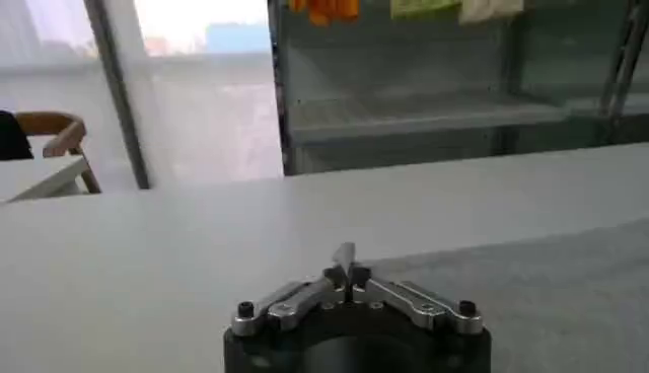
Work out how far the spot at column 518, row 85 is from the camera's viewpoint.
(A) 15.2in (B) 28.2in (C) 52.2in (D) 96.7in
C
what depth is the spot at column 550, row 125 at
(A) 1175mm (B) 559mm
A
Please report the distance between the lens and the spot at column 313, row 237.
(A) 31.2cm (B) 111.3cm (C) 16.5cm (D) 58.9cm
A
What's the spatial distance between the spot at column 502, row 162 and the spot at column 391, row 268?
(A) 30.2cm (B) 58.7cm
A
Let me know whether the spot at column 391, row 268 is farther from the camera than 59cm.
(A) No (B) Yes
A
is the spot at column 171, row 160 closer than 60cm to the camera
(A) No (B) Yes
A
